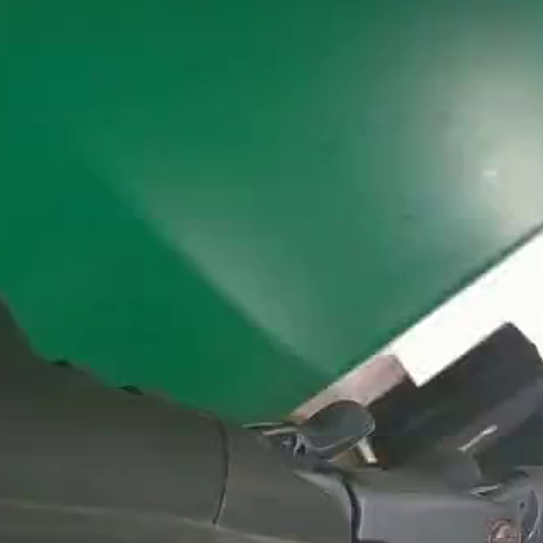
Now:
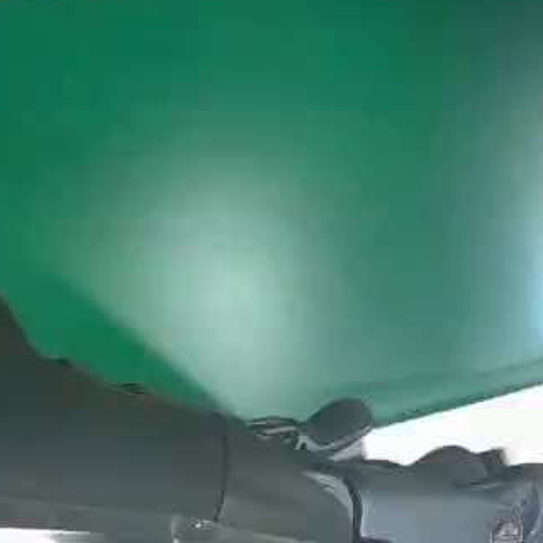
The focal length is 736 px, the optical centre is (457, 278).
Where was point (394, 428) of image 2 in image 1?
[423, 324]
